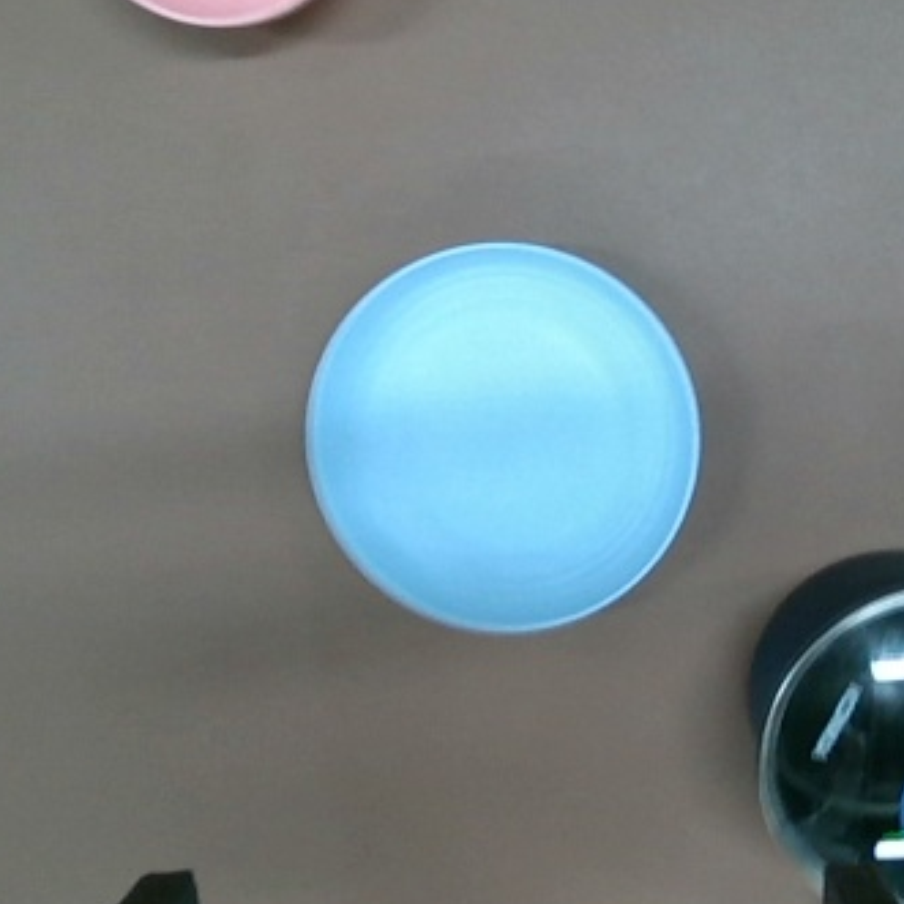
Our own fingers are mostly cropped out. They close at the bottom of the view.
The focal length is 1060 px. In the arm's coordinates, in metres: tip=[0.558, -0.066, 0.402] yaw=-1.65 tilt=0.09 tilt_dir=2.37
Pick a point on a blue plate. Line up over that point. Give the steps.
Blue plate: at (506, 435)
Going straight down, the gripper lands at: (597, 475)
Offset right in the picture ~ -0.048 m
Offset up in the picture ~ 0.021 m
Picture right, in the arm's axes = (cos(yaw), sin(yaw)) = (cos(-1.65), sin(-1.65)) = (-0.079, -0.997)
Picture up, in the arm's axes = (-sin(yaw), cos(yaw)) = (0.997, -0.079)
Move = offset right * picture right + offset up * picture up = -0.048 * (-0.079, -0.997) + 0.021 * (0.997, -0.079) = (0.025, 0.046) m
Target = tip + move = (0.558, -0.066) + (0.025, 0.046) = (0.583, -0.020) m
Length of the move = sqrt(0.025**2 + 0.046**2) = 0.052 m
Lined up to begin with (within 0.02 m)? 0.052 >= 0.02, so no
